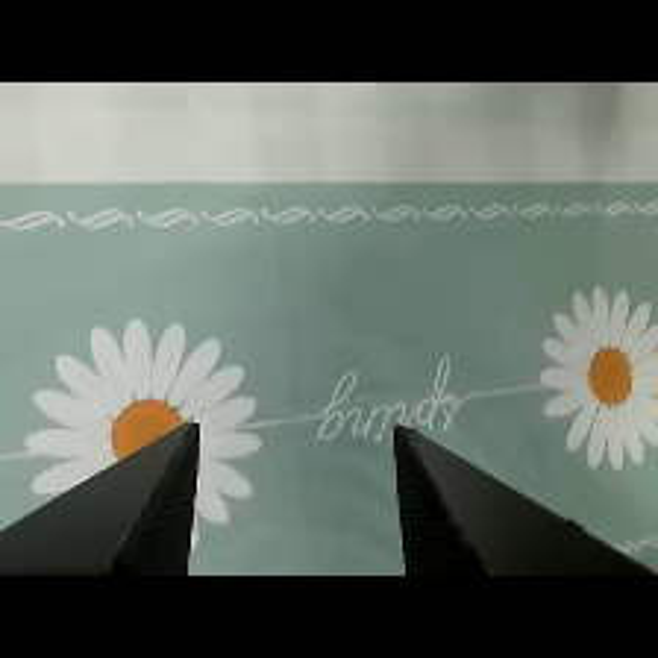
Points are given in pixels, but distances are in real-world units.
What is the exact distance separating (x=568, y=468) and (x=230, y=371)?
0.780 feet

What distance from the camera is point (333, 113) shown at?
41.6 cm

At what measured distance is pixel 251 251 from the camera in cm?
39.3

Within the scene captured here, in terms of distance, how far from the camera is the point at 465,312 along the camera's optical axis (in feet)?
1.454

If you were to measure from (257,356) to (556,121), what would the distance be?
267 millimetres

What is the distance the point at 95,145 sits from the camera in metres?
0.365

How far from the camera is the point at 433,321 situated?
1.424 feet

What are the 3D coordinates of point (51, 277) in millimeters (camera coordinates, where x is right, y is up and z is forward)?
(-128, 31, 353)

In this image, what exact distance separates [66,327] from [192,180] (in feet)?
0.340

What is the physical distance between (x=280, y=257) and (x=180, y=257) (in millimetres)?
57

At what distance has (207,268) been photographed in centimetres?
38.3

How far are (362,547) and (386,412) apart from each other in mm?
79

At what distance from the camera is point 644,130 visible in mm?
507

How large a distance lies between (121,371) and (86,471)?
0.053 metres

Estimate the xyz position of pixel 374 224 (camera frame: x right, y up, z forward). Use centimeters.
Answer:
(4.1, 6.9, 42.3)

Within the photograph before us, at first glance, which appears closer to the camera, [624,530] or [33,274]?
[33,274]

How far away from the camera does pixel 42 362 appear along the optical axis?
1.145ft

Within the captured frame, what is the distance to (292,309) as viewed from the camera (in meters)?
0.400

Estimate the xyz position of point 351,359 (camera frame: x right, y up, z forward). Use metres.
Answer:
(0.026, -0.011, 0.412)
